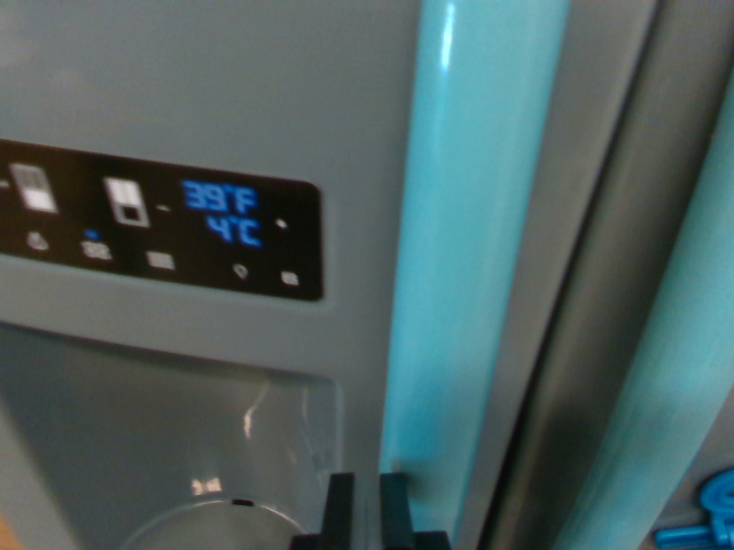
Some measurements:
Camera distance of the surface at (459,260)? 12.9 cm
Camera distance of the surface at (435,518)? 16.3 cm
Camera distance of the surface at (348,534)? 12.0 cm
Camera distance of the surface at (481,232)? 12.6 cm
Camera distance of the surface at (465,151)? 11.8 cm
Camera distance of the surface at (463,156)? 11.9 cm
